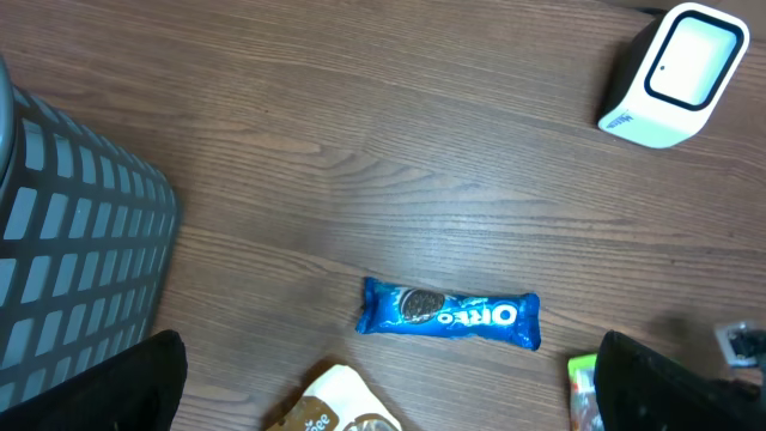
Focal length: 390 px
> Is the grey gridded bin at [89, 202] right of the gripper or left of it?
Left
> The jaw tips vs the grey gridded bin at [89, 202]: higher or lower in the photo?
Lower
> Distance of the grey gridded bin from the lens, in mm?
239 mm
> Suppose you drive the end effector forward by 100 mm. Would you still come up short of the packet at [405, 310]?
Yes
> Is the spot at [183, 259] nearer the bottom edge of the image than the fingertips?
No
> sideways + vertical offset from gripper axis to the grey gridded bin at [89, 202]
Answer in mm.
184 mm to the left, 26 mm down
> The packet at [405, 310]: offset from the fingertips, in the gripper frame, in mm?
20 mm to the right, 188 mm down, 242 mm forward
